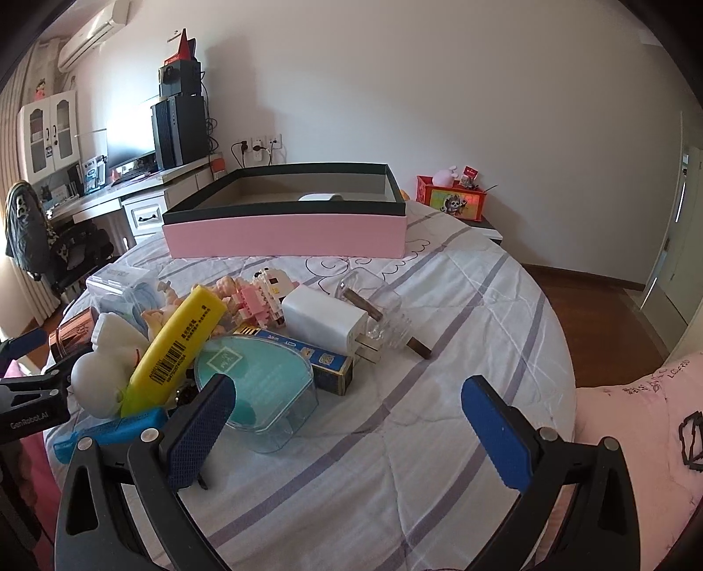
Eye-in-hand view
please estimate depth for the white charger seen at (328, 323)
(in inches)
5.9 in
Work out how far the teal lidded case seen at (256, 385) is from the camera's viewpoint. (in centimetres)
12.0 cm
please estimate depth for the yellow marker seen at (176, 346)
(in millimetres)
123 mm
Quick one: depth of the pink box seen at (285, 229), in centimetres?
26.2 cm
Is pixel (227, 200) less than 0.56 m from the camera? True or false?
true
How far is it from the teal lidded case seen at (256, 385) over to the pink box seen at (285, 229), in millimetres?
183 mm
